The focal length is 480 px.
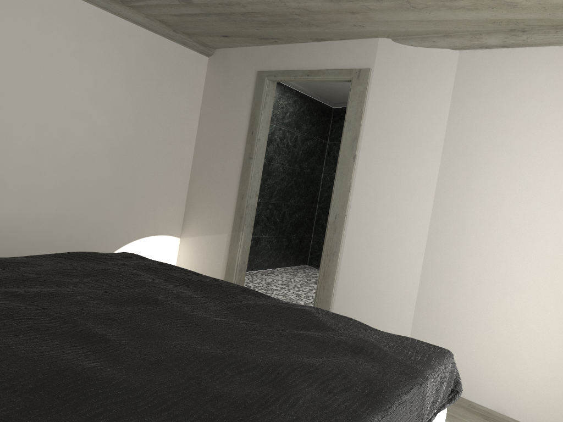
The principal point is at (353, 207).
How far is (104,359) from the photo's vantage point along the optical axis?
4.80ft

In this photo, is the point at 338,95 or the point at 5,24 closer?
the point at 5,24

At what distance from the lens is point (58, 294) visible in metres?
1.96

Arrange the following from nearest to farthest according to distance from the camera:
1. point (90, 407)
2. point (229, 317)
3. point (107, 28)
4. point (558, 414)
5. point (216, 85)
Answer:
point (90, 407) → point (229, 317) → point (558, 414) → point (107, 28) → point (216, 85)

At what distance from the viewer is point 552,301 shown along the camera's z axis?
3.34 metres

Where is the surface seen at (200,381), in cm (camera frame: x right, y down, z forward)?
(-46, 52, 144)

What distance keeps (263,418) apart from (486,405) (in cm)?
276

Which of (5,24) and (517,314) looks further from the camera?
(5,24)

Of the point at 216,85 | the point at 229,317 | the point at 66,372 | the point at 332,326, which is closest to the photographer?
the point at 66,372

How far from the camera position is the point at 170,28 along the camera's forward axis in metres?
5.01

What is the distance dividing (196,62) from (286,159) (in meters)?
2.22

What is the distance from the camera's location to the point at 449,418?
129 inches

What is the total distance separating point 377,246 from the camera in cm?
415

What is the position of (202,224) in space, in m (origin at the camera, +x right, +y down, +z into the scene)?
(-1.73, 0.20, 5.52)

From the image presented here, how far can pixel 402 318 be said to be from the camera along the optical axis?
402 cm

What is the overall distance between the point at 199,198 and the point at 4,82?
7.23ft

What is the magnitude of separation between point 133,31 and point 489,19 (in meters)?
3.44

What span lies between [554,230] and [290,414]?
2.63 meters

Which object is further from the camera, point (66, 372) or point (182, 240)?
point (182, 240)

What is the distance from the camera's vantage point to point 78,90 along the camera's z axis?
4.38 m

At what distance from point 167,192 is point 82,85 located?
4.83ft

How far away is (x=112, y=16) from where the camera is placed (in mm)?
4543

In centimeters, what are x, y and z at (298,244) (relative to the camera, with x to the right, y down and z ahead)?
(-92, 63, 811)
